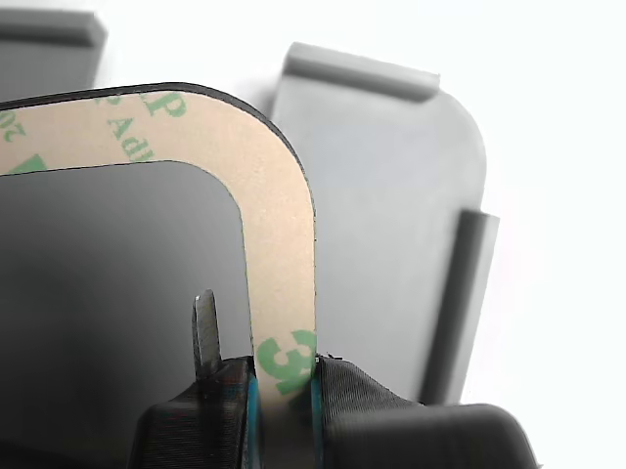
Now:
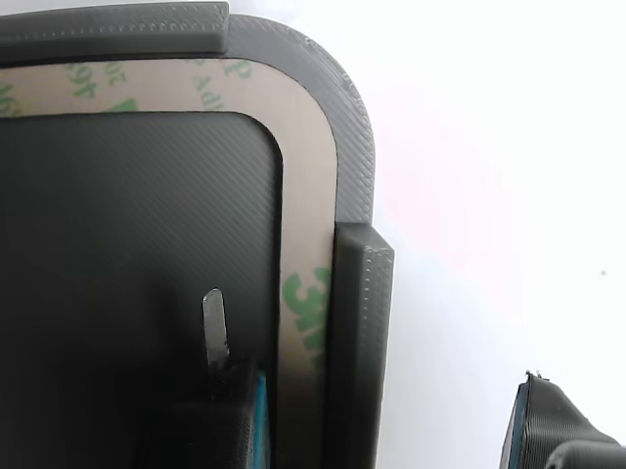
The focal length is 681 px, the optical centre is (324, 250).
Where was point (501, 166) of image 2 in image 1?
[538, 207]
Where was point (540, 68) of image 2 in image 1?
[568, 148]
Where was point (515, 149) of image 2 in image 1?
[548, 197]
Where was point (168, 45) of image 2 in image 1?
[393, 88]
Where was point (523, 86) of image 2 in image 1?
[556, 158]
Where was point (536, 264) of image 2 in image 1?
[555, 275]
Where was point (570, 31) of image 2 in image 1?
[589, 126]
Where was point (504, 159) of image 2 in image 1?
[540, 203]
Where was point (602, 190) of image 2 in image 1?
[600, 231]
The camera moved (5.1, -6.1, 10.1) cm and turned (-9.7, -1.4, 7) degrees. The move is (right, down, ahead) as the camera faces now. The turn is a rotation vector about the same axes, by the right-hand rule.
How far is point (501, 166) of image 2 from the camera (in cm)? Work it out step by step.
In image 1: (538, 207)
Lens distortion: too large to triangulate
Estimated depth ≈ 20.6 cm
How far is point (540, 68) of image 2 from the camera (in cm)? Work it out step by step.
In image 1: (568, 148)
Lens distortion: too large to triangulate
Estimated depth ≈ 20.0 cm
